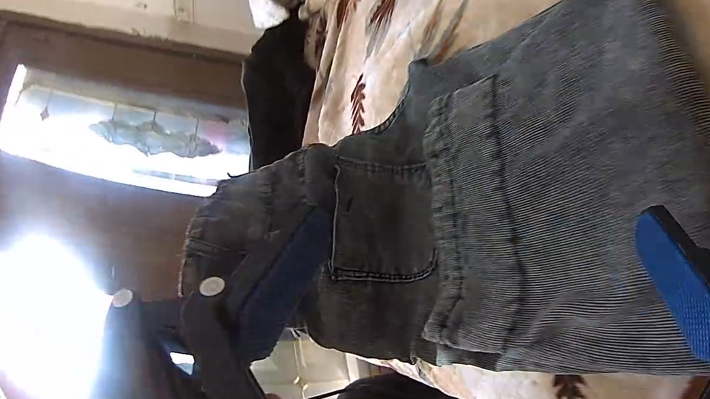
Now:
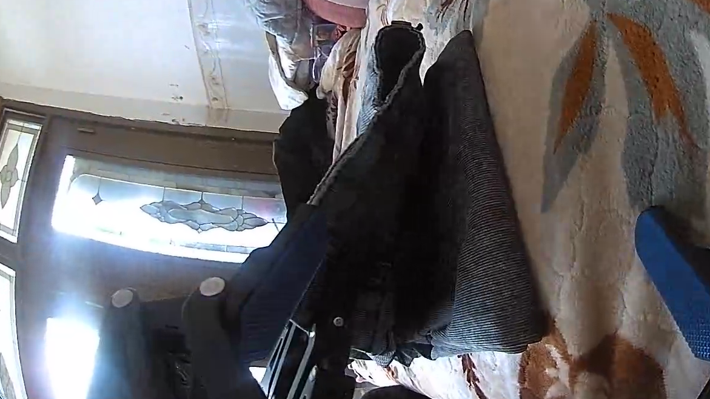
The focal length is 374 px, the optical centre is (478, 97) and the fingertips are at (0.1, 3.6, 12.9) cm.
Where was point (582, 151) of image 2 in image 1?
out of view
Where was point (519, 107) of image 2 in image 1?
out of view
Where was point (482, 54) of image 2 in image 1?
out of view
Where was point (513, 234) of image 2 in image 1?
out of view
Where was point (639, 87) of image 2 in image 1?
out of view
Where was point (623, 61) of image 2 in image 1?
out of view
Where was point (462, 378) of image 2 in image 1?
[545, 392]
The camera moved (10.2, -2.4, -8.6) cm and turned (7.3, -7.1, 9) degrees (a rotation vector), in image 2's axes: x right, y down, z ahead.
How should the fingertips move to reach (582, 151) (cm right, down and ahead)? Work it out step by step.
Same point in image 1: out of view, so can't triangulate
Estimated depth ~ 13.7 cm
Right of the camera ~ 3.9 cm
Down from the camera ~ 2.1 cm
Offset = (right, down, depth) - fingertips = (3.9, 2.1, 13.7) - (0.1, 3.6, 12.9) = (3.8, -1.5, 0.8) cm
Between the fingers? maybe
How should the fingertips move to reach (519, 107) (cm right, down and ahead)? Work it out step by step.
Same point in image 1: out of view, so can't triangulate
Estimated depth ~ 18.4 cm
Right of the camera = (x - centre x) * depth / focal length = (519 - 478) * 18.4 / 374 = 2.0 cm
Down from the camera = (y - centre y) * depth / focal length = (107 - 97) * 18.4 / 374 = 0.5 cm
Offset = (right, down, depth) - fingertips = (2.0, 0.5, 18.4) - (0.1, 3.6, 12.9) = (1.9, -3.1, 5.5) cm
Between the fingers? no
